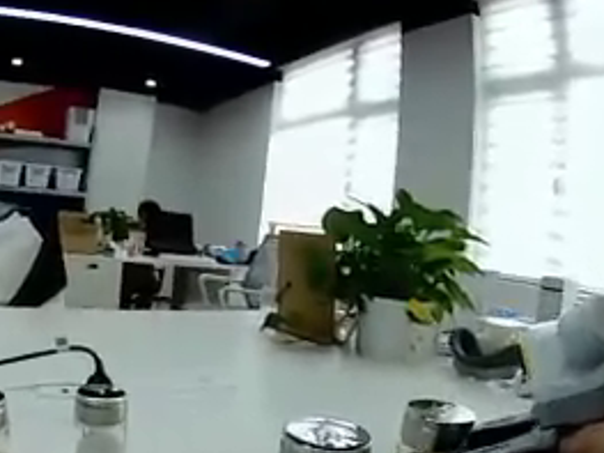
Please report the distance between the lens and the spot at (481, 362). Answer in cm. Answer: 88.8 centimeters
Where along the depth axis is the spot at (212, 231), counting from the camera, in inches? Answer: 213.3 inches
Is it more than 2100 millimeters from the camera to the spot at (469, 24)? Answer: yes
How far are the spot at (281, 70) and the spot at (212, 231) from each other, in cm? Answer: 197.7 centimeters
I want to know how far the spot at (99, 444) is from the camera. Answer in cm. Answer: 33.3 centimeters
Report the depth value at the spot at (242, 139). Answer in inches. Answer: 201.4 inches
